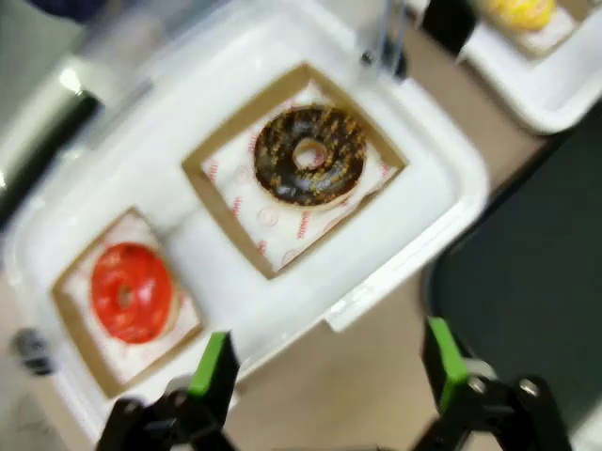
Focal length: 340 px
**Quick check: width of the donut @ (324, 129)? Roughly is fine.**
4in

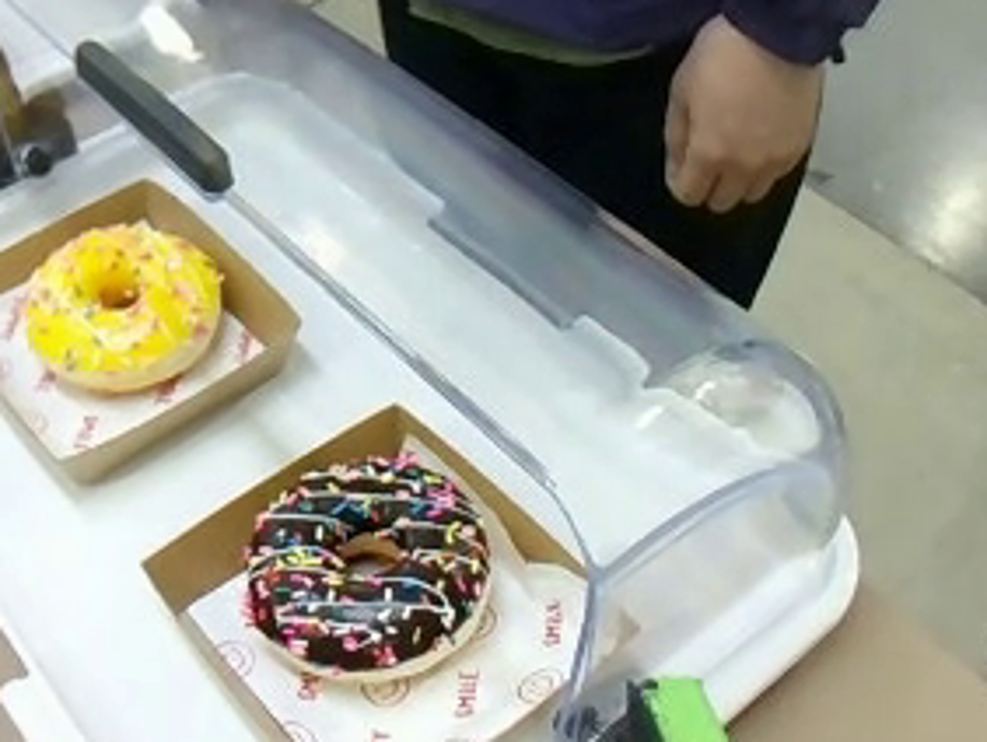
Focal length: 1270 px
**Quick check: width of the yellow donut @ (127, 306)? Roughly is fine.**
4in

